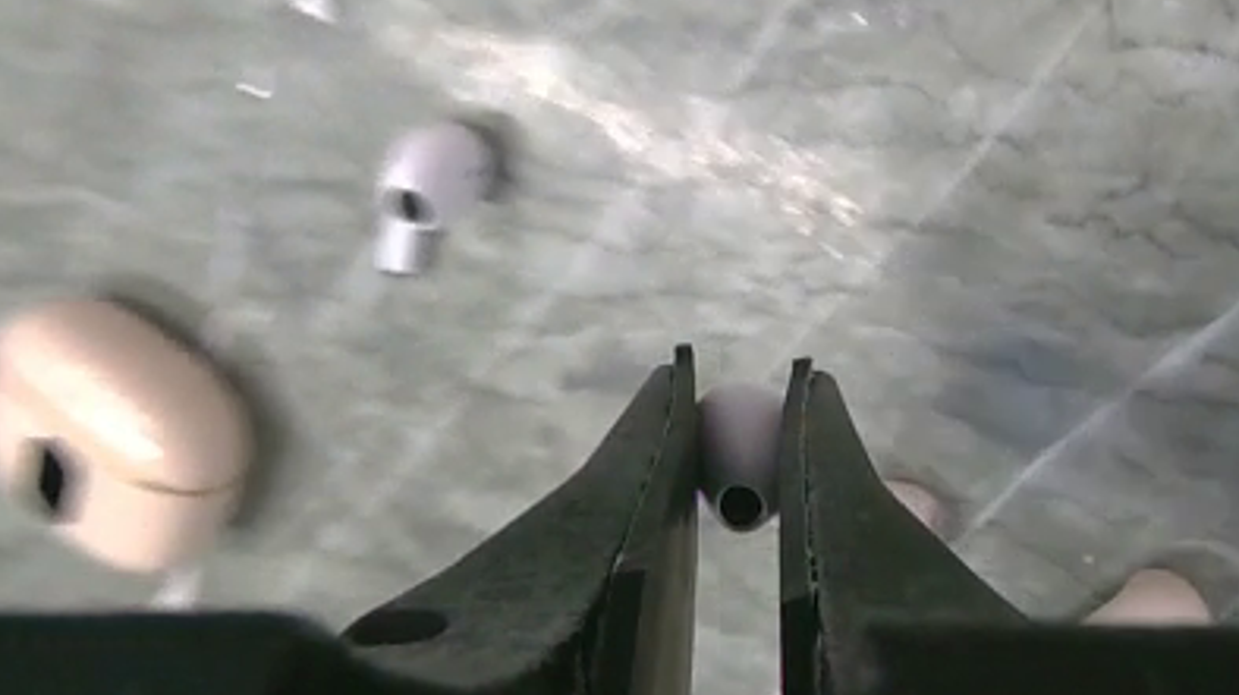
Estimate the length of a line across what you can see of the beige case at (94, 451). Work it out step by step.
True size ≈ 4.2 cm
Endpoints: (49, 520), (171, 337)
Size in the image = sqrt((171 - 49)^2 + (520 - 337)^2) = 220 px
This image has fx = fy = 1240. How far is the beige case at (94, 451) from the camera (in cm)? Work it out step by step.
Depth = focal length * true size / size in the image = 1240 * 4.2 / 220 = 23.7 cm
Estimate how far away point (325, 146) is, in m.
0.217
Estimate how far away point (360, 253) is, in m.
0.220
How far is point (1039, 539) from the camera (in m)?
0.189
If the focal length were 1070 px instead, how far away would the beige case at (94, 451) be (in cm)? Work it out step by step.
Depth = focal length * true size / size in the image = 1070 * 4.2 / 220 = 20.4 cm
